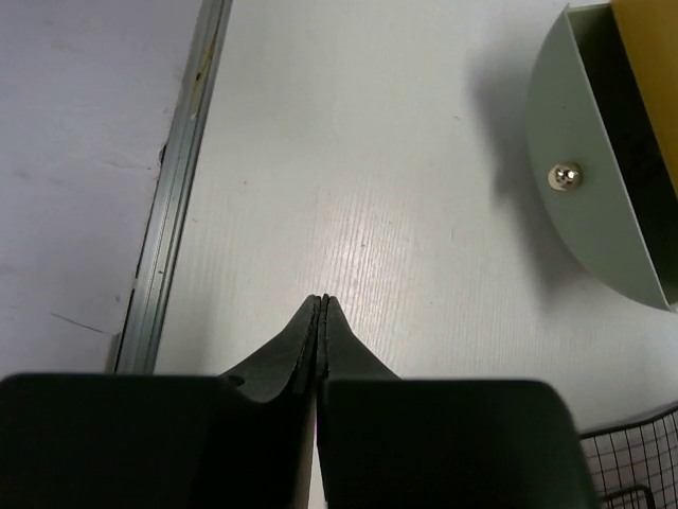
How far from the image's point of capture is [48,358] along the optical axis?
0.268m

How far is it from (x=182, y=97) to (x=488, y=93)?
0.263m

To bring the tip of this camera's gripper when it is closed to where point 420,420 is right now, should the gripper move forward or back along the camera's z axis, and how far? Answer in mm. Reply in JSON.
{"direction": "back", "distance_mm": 118}

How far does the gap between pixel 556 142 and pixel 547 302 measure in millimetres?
134

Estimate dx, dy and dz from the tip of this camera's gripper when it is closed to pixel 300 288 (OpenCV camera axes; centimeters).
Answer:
(-2.3, 0.5, 16.3)

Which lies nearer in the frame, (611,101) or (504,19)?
(611,101)

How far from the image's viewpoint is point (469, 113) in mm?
367

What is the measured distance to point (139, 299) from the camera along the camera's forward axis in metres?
0.286

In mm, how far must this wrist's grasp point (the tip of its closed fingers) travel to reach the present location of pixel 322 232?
177

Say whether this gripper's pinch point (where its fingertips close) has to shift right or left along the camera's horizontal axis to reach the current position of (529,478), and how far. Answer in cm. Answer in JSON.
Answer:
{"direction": "right", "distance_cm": 2.0}

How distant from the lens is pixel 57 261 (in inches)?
10.90

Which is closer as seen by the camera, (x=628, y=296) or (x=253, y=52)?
(x=628, y=296)

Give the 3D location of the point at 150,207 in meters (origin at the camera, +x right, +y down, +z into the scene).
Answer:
(-0.134, -0.038, 0.295)

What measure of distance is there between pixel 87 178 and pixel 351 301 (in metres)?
0.208

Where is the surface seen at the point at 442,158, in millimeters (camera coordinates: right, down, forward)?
(88, -87, 354)

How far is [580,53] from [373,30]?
0.164 meters

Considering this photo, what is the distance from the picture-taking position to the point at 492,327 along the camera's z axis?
1.125 ft

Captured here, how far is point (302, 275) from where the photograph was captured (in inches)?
12.36

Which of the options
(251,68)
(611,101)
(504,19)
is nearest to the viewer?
(611,101)

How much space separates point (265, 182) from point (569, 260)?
27.4 centimetres

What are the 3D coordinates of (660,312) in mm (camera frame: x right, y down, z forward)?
(300, 48, 383)

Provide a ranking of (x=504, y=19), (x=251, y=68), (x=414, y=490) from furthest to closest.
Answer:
(x=504, y=19) → (x=251, y=68) → (x=414, y=490)

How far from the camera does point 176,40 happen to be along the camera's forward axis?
0.315 meters

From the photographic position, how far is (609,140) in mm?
285

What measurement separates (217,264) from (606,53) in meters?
0.318

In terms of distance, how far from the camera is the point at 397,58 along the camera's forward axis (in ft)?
1.175

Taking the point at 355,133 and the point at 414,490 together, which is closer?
the point at 414,490
